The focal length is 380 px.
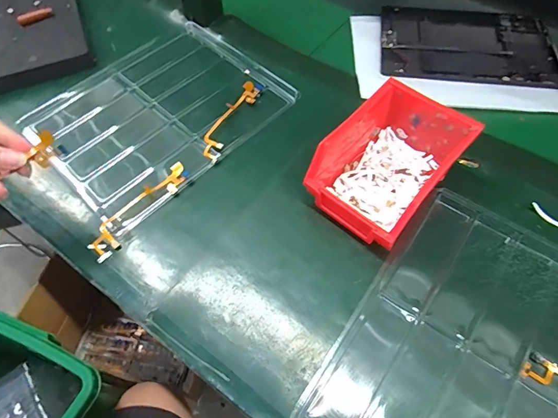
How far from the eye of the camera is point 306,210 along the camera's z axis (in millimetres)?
401

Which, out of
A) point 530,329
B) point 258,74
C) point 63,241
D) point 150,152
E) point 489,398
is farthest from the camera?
point 258,74

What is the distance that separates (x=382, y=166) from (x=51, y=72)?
0.448 metres

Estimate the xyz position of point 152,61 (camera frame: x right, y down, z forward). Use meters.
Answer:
(-0.173, -0.201, 0.525)

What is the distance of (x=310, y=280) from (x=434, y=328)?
0.116 m

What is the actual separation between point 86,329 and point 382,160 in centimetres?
84.9

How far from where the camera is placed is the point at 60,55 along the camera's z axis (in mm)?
513

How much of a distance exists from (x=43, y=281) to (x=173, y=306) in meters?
0.652

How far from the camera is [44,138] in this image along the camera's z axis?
332 millimetres

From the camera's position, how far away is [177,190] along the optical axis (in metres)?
0.415

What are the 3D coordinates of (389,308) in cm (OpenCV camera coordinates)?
(10.0, 9.0, 34.1)

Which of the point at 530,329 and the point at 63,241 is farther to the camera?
the point at 63,241

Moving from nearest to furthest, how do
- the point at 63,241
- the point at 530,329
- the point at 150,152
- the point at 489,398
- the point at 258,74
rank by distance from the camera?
the point at 489,398 → the point at 530,329 → the point at 63,241 → the point at 150,152 → the point at 258,74

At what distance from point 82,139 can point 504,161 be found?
1.614 ft

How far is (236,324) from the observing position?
340 millimetres

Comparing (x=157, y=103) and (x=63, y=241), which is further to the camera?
(x=157, y=103)

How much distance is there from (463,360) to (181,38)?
0.536 meters

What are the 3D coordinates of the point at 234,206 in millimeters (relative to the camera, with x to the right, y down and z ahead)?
(-48, -3, 409)

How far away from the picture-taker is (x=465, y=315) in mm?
335

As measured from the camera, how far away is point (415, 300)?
13.54 inches

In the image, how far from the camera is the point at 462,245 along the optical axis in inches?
14.64

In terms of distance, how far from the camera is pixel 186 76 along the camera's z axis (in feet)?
1.678

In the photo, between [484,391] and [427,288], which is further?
[427,288]
